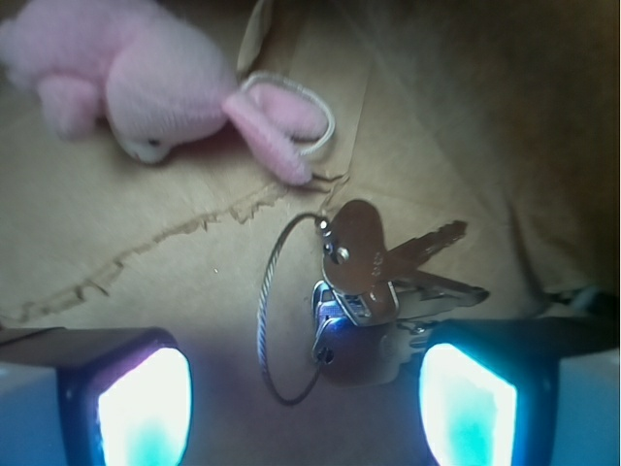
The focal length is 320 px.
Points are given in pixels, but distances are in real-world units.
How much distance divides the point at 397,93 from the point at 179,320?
0.11 m

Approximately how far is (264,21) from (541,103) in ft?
0.29

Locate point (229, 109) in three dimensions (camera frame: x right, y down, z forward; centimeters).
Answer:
(-1.7, -3.3, 8.1)

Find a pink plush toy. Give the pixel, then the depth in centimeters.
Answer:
(147, 82), 7.3 centimeters

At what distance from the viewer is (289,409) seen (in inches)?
3.74

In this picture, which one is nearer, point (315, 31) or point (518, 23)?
point (518, 23)

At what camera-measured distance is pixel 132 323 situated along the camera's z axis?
3.65 inches

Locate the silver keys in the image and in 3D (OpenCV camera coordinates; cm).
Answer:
[374, 292], at (2.5, 1.7, 10.1)

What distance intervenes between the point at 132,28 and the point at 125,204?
5.0 cm

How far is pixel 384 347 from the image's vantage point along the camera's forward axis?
3.97 inches

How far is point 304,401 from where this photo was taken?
0.315ft

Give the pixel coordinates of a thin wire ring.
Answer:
[277,310]

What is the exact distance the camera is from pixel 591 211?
0.09 metres

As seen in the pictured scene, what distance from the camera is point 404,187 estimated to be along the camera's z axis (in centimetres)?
11.2

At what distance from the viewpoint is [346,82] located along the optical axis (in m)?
0.11

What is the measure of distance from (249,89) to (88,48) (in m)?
0.04

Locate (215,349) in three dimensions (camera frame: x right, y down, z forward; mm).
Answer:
(-24, 34, 95)

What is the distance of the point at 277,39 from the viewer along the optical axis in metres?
0.11
